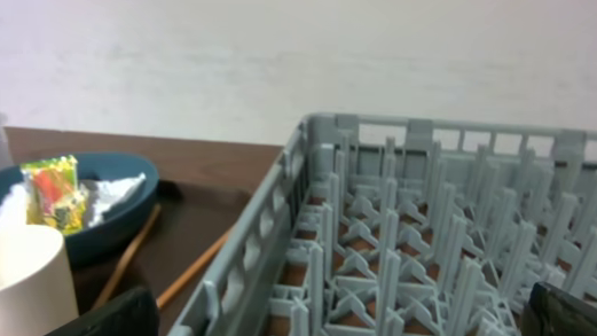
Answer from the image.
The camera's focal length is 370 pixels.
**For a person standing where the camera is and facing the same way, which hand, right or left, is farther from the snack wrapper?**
right

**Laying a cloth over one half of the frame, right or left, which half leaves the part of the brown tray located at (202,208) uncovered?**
right

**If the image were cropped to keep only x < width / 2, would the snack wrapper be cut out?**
no

